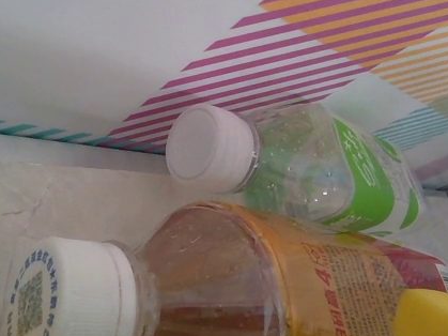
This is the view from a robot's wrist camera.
[request] Would the amber bottle located at <273, 314> need a longer hook than the green-labelled bottle located at <327, 169> to pull it in to the camera?
[reply] No
[request] After applying np.flipud to the image, which would appear lower, the amber bottle located at <273, 314> or the green-labelled bottle located at <327, 169>?
[reply] The green-labelled bottle
[request] If both were the same real size, which would look bigger in the photo: the green-labelled bottle located at <327, 169> or the amber bottle located at <273, 314>?
[reply] The amber bottle
[request] Treating the picture as a map oriented with south at the top, which is further south: the green-labelled bottle located at <327, 169> or the amber bottle located at <273, 314>?
[reply] The green-labelled bottle
